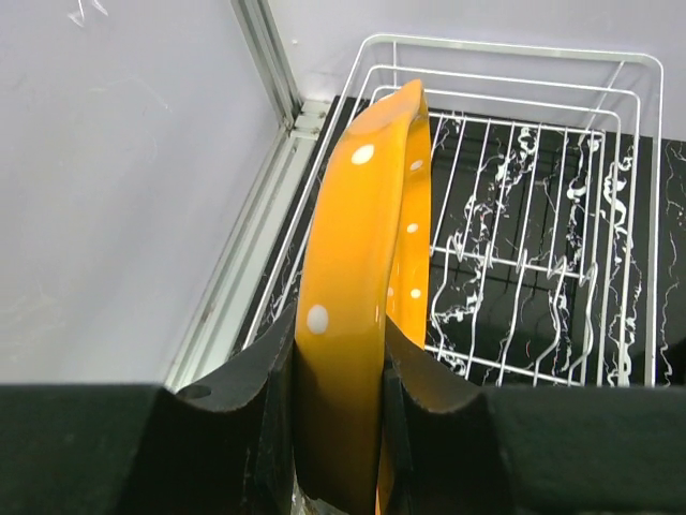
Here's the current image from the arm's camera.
**Ranking pixel column 59, row 96 and the orange plate located at column 364, row 215 by distance from the camera, which comes out farther? Answer in JSON.**
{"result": "pixel column 59, row 96"}

**Less than 0.3 m between the lens and pixel column 100, row 355? Answer in JSON.**
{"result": false}

**depth from camera for pixel column 451, row 147
Use m. Answer in JSON.**
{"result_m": 0.537}

**Is pixel column 566, row 311 more distant from the camera than 0.5 m? Answer in JSON.**
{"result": false}

